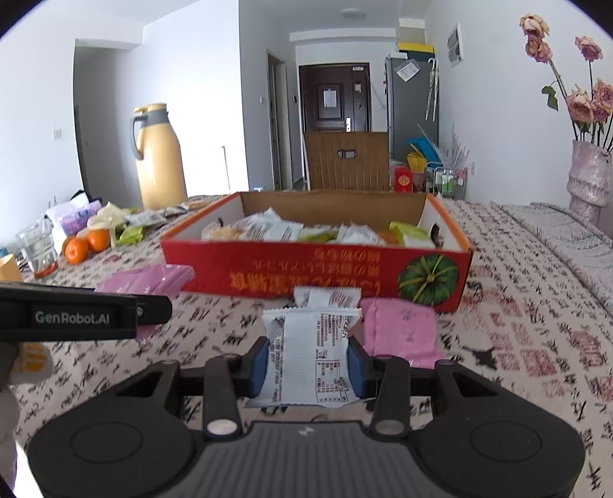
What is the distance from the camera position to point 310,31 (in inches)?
129.78

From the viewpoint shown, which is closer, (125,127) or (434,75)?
(434,75)

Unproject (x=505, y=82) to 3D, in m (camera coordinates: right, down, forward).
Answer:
(1.008, -0.994, 0.928)

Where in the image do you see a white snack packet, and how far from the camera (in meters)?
(310,360), 0.129 meters

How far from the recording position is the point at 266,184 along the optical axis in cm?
336.0

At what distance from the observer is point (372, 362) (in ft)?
0.325

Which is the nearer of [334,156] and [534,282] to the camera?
[534,282]

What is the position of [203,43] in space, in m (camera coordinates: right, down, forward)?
(-1.101, -2.470, 2.107)

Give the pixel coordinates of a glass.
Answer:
[38, 249]

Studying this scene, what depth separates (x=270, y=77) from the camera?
3.077m

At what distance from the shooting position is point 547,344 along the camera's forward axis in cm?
20.1

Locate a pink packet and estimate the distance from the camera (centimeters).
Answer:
[399,330], 21.9 centimeters

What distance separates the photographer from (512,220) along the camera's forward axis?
21.30 inches

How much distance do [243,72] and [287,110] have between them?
1446mm

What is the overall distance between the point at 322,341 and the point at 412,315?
0.129 metres

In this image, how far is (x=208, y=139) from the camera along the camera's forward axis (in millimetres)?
2663

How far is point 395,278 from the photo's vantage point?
25.5cm

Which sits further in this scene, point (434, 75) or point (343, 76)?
point (343, 76)

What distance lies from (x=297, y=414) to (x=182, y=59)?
11.410 feet

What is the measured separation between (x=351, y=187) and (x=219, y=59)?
2.338 m

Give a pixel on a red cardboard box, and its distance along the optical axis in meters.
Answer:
(307,268), 0.269 meters
